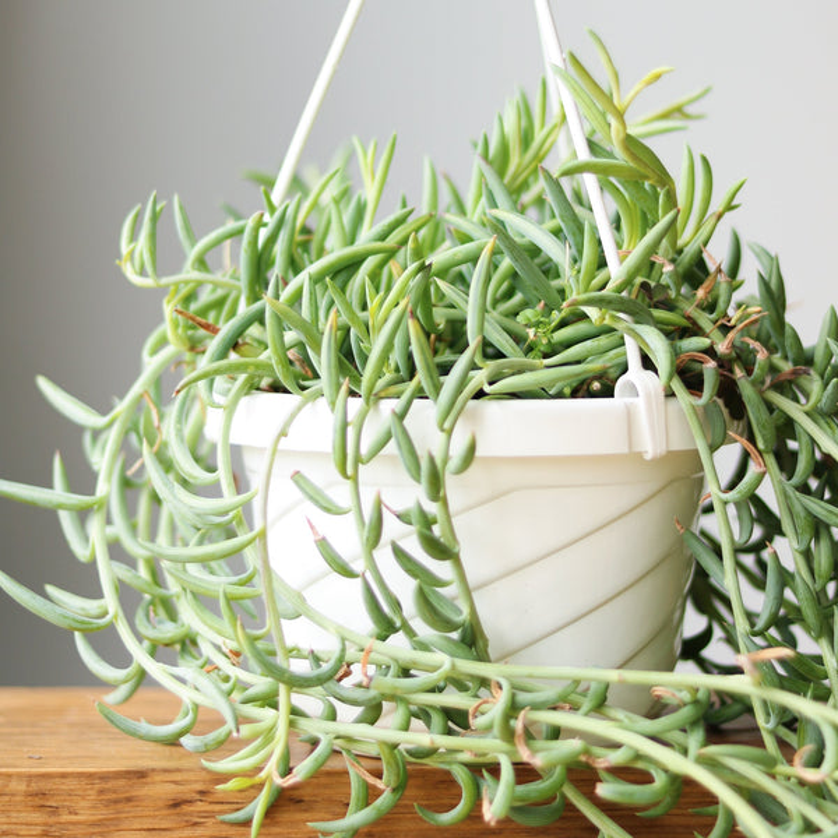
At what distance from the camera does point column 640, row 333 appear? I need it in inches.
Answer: 18.1 in
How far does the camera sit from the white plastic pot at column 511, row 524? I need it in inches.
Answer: 18.7 in
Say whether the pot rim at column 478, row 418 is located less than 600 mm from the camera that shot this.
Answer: Yes
